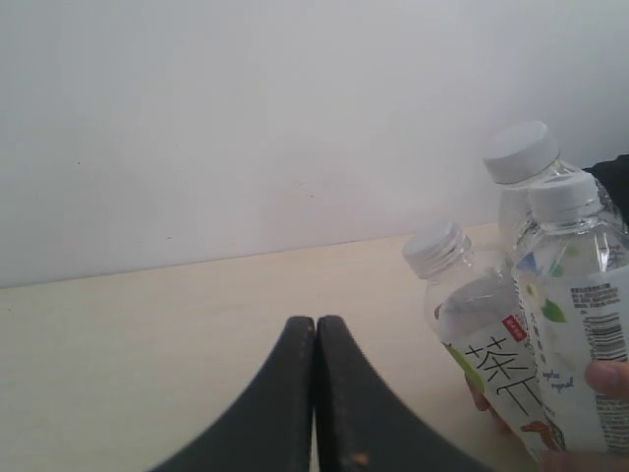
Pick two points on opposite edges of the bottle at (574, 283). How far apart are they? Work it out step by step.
True size ≈ 13.4 cm
Opposite edges: (574, 174), (574, 449)
Size in pixels = 449 − 174 = 275 px
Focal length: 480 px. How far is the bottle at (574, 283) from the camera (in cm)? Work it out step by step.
Distance = focal length × true size / size in pixels = 480 × 13.4 / 275 = 23.4 cm
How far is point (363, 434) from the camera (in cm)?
6.9
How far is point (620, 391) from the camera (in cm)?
21.4
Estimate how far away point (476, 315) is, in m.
0.28
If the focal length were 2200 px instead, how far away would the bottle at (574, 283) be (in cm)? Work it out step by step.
Distance = focal length × true size / size in pixels = 2200 × 13.4 / 275 = 107.2 cm
